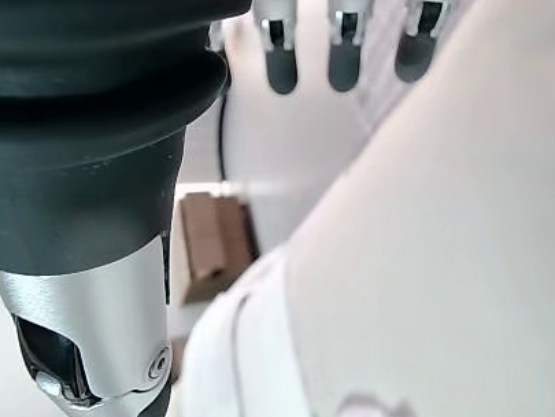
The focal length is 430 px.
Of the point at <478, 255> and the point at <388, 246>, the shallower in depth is the point at <478, 255>.
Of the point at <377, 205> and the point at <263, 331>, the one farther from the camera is the point at <263, 331>.
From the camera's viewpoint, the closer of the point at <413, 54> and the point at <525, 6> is the point at <413, 54>.
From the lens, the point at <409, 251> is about 42.4 cm away.
